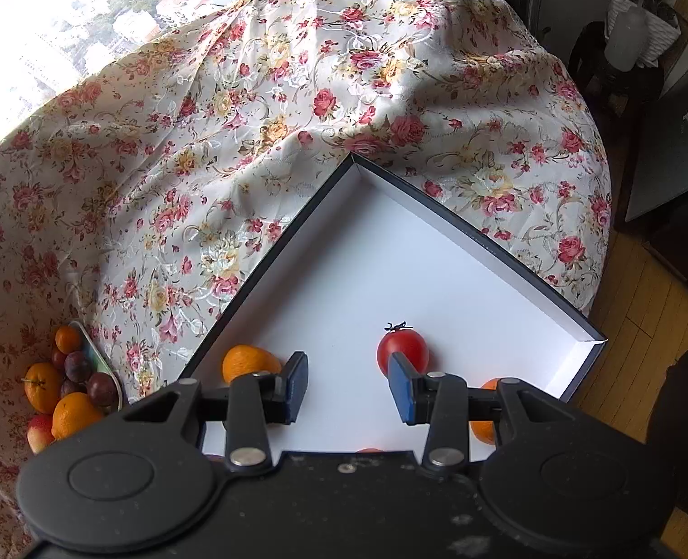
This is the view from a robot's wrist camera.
distance from camera to the spot at (495, 348) (cm) = 21
camera-nearest of the spot at (249, 303) and the spot at (222, 83) = spot at (249, 303)
depth at the spot at (121, 367) (cm) = 30
depth reading for the spot at (267, 51) (cm) = 27
nearest to cam (the spot at (110, 335)|the spot at (288, 326)) = spot at (288, 326)
distance the spot at (249, 303) to the spot at (495, 348) (cm) = 18
